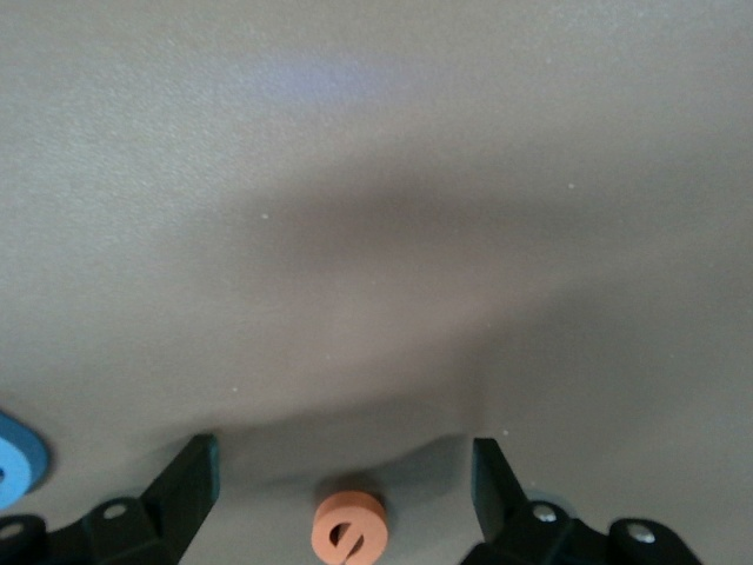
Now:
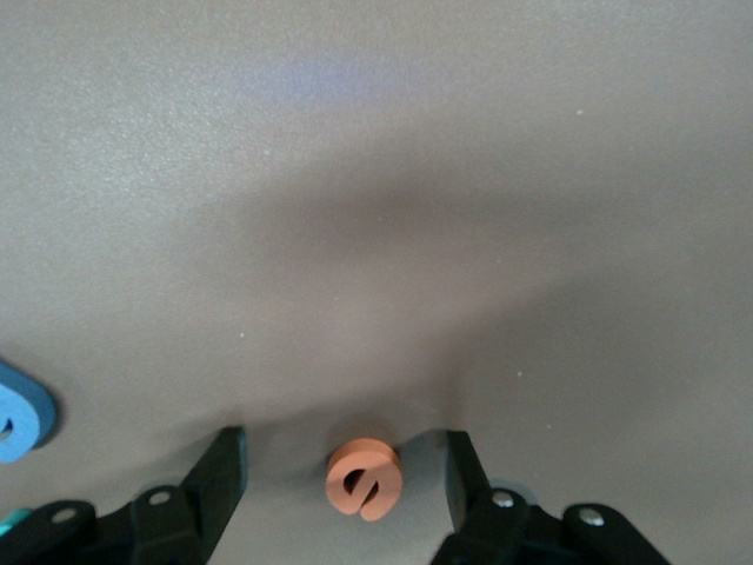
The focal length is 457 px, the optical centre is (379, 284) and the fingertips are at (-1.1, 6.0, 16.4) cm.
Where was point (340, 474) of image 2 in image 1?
[326, 528]
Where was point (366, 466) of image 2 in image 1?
[352, 520]
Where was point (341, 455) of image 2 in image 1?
[328, 509]
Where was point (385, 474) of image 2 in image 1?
[370, 528]
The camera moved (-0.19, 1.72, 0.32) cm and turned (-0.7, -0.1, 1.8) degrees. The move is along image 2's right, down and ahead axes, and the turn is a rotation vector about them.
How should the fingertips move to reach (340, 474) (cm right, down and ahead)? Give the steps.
In image 1: (326, 528)
Lens distortion: small
With the camera's turn undone = (326, 528) rotated by (0.7, 0.1, -1.8) degrees = (335, 522)
Shift in y = 522 − 474 = 48 px
Pixels from centre = 522 − 284 = 238 px
Depth = (focal length × move down − pixels from centre × move ahead) / shift = (457 × 1.72 − 238 × 0.32) / 48 = (786.04 − 76.16) / 48 = 709.88 / 48 = 14.8 cm
Right of the camera = (x − centre x) × depth / focal length = (340 − 379) × 14.8 / 457 = -1.3 cm
Down from the camera = (y − centre y) × depth / focal length = (474 − 284) × 14.8 / 457 = 6.2 cm
Offset = (right, down, depth) − fingertips = (-1.3, 6.2, 14.8) − (-1.1, 6.0, 16.4) = (-0.2, 0.2, -1.6) cm
Between the fingers? yes
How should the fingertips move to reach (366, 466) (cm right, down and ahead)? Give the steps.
In image 1: (352, 520)
Lens distortion: small
With the camera's turn undone = (352, 520) rotated by (0.7, 0.1, -1.8) degrees = (360, 514)
Shift in y = 514 − 466 = 48 px
Pixels from centre = 514 − 284 = 230 px
Depth = (focal length × move down − pixels from centre × move ahead) / shift = (457 × 1.72 − 230 × 0.32) / 48 = (786.04 − 73.6) / 48 = 712.44 / 48 = 14.8 cm
Right of the camera = (x − centre x) × depth / focal length = (366 − 379) × 14.8 / 457 = -0.4 cm
Down from the camera = (y − centre y) × depth / focal length = (466 − 284) × 14.8 / 457 = 5.9 cm
Offset = (right, down, depth) − fingertips = (-0.4, 5.9, 14.8) − (-1.1, 6.0, 16.4) = (0.7, -0.1, -1.6) cm
Between the fingers? yes
